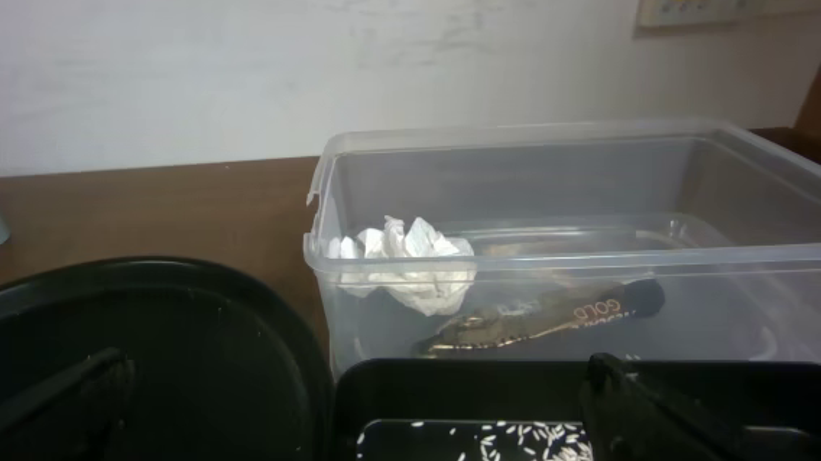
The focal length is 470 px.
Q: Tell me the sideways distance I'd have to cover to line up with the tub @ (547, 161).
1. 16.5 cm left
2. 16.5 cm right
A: 2
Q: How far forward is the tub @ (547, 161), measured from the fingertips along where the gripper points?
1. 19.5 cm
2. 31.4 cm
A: 2
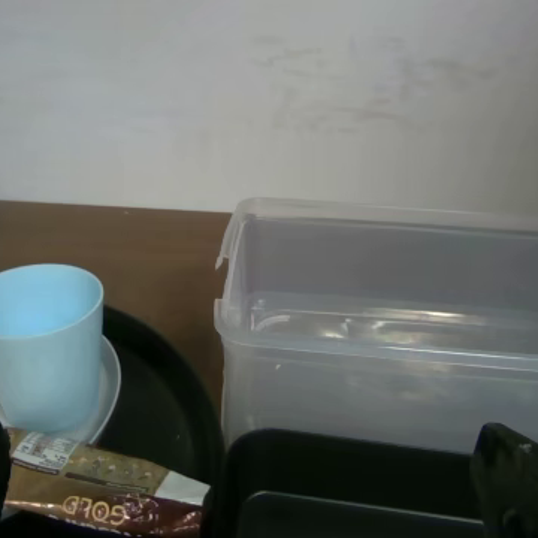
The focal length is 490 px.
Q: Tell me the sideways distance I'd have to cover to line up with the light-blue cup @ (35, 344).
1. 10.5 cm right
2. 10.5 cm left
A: 2
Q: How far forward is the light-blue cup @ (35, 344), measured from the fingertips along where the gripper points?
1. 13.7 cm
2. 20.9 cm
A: 1
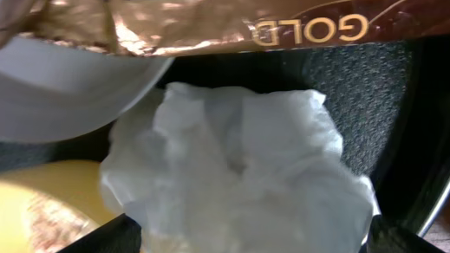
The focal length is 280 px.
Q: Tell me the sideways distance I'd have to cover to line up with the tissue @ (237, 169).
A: 0.5 cm left
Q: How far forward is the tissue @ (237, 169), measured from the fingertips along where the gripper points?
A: 0.9 cm
